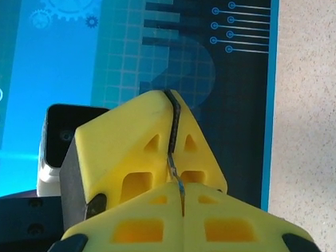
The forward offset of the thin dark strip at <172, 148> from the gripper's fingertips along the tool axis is 13 mm.
